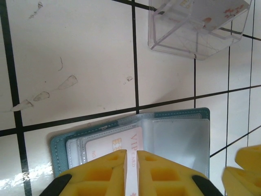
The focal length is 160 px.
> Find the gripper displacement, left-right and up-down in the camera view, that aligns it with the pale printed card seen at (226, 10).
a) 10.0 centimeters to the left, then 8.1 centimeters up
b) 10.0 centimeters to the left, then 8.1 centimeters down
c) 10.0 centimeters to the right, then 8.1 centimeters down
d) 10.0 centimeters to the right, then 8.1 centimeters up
d
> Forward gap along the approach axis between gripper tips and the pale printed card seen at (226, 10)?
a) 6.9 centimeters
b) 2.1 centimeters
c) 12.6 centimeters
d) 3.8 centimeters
c
